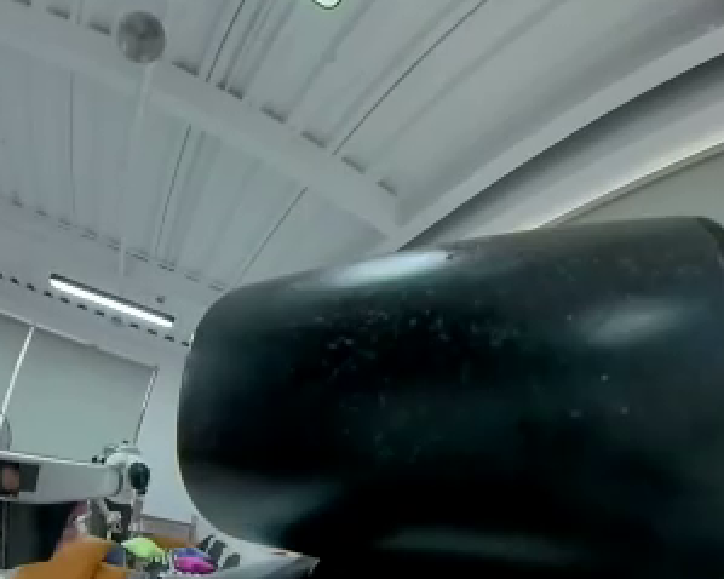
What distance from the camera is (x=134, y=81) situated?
60.88 inches

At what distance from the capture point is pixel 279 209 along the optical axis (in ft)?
8.227

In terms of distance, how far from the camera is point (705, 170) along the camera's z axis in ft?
3.738

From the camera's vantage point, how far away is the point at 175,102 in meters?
1.684

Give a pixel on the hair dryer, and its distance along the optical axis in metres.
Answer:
(507, 437), 0.050 metres

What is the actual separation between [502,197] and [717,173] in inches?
39.98

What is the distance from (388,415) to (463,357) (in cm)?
1.6

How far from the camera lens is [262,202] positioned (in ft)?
8.102

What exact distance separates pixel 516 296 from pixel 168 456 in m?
5.127

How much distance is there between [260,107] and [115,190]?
4.623 feet

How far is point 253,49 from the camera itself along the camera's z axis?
164.7cm

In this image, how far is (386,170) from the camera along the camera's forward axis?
212.5 centimetres

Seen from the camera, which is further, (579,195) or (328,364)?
(579,195)

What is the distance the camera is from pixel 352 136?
1.984m

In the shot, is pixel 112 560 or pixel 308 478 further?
pixel 112 560

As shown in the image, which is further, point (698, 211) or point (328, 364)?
point (698, 211)

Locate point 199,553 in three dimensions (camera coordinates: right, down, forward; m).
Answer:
(-1.620, 2.395, 2.765)

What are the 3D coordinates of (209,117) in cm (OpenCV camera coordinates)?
(-74.6, -85.7, 174.1)
